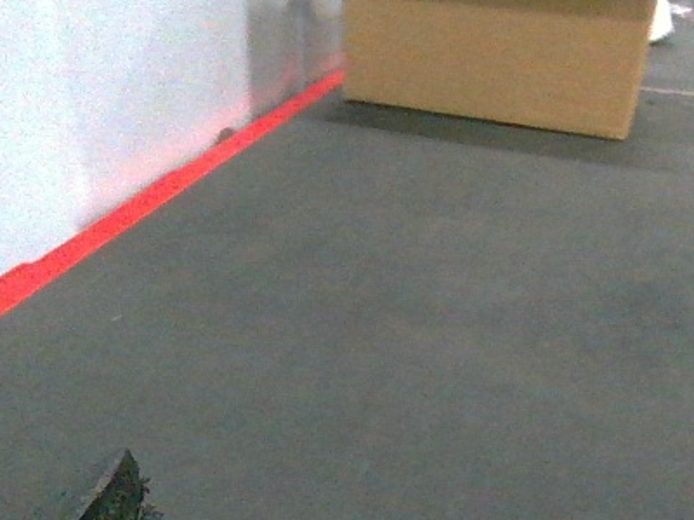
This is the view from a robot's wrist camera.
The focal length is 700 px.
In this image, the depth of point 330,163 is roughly 950 mm.
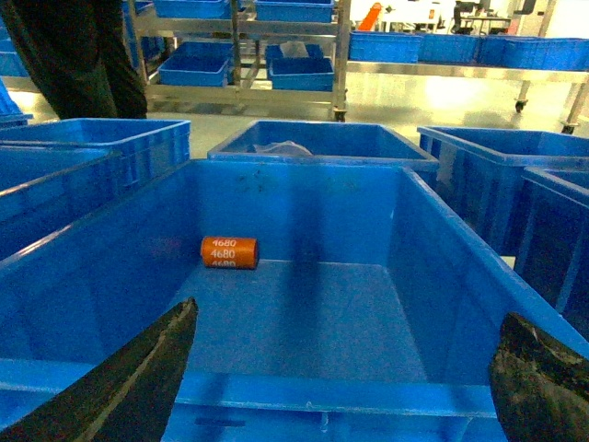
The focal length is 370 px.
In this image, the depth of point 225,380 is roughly 152 mm.
